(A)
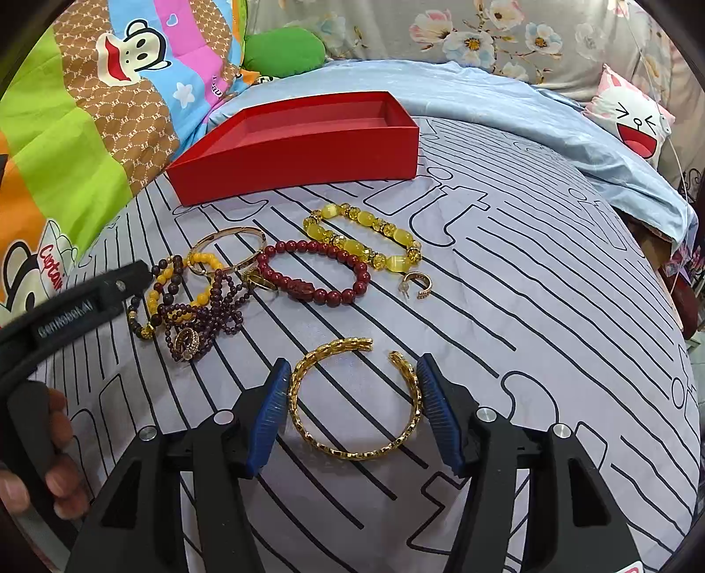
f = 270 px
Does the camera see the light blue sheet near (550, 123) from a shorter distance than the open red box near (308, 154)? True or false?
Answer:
False.
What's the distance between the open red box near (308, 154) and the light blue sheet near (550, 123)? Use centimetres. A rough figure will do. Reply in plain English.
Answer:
Measured point to point, the open red box near (308, 154) and the light blue sheet near (550, 123) are 51 centimetres apart.
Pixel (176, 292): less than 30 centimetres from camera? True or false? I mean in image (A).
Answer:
True.
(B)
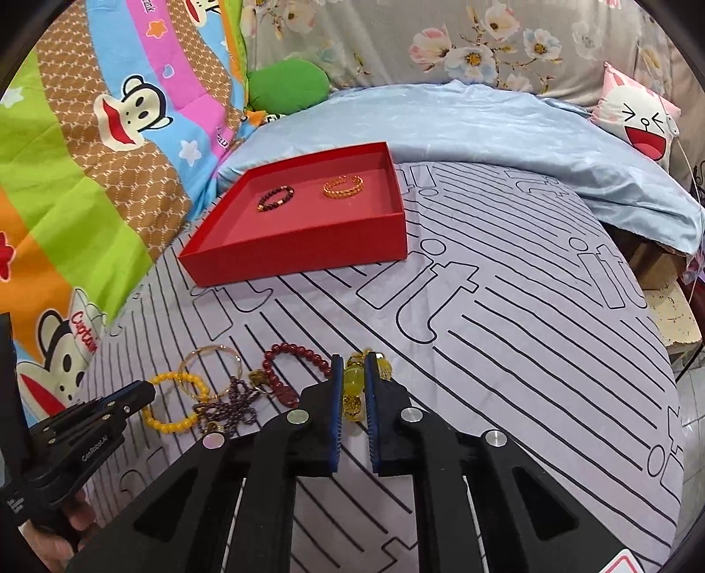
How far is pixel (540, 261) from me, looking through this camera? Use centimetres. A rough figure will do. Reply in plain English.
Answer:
From the viewpoint of this photo, pixel (540, 261) is 22 centimetres away.
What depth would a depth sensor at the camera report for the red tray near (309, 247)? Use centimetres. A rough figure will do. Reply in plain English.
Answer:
Seen from the camera, the red tray near (309, 247) lies at a depth of 24 centimetres.
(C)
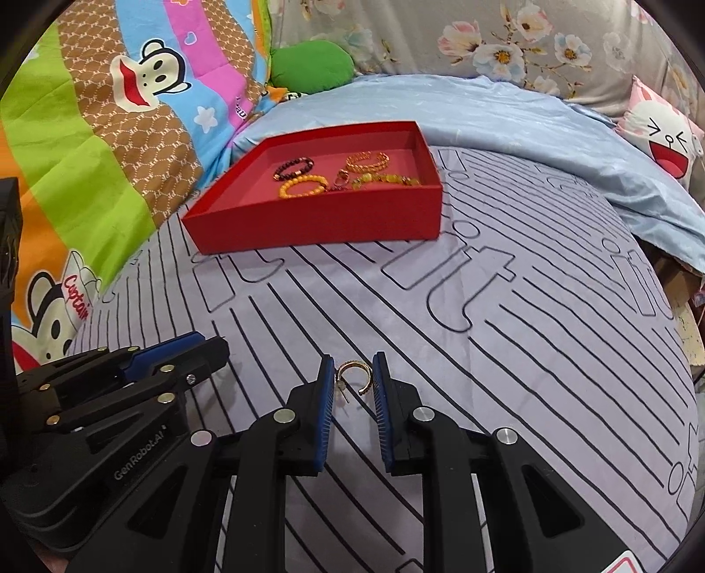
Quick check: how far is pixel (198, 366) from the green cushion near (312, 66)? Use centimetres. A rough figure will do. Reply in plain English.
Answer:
A straight line from pixel (198, 366) to the green cushion near (312, 66) would be 110 centimetres long.
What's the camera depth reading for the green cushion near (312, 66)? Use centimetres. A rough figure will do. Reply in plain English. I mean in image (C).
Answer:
The green cushion near (312, 66) lies at roughly 75 centimetres from the camera.
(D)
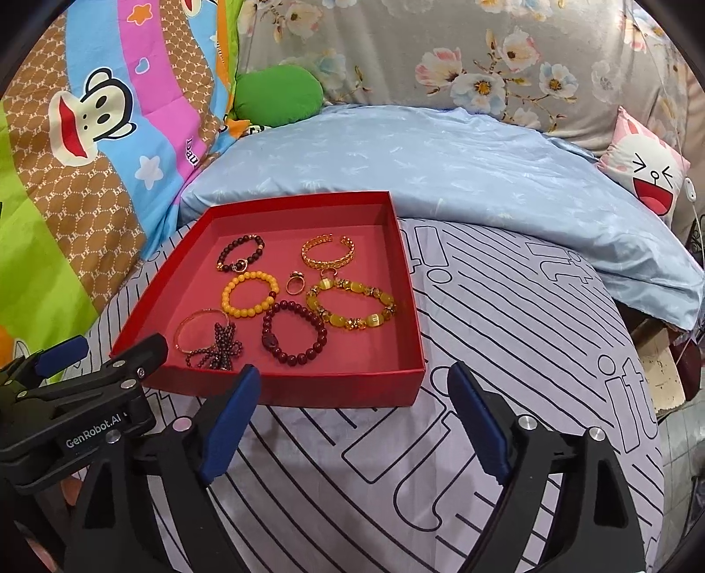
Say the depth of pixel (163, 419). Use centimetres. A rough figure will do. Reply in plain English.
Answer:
Seen from the camera, pixel (163, 419) lies at a depth of 17 centimetres.
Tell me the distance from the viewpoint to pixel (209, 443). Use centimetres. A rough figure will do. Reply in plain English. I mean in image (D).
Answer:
The depth of pixel (209, 443) is 6 centimetres.
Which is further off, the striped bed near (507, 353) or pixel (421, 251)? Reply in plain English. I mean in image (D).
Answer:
When the striped bed near (507, 353) and pixel (421, 251) are compared by camera distance, the farther is pixel (421, 251).
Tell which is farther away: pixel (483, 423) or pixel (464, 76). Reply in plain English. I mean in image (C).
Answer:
Between pixel (483, 423) and pixel (464, 76), the object deeper in the scene is pixel (464, 76).
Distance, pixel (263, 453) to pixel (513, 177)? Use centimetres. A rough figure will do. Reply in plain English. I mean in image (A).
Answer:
The estimated distance from pixel (513, 177) to pixel (263, 453) is 31 centimetres.
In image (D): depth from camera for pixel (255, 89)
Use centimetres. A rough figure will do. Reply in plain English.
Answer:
The depth at pixel (255, 89) is 70 centimetres.
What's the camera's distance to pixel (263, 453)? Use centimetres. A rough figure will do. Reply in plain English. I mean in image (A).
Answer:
Looking through the camera, pixel (263, 453) is about 7 centimetres away.
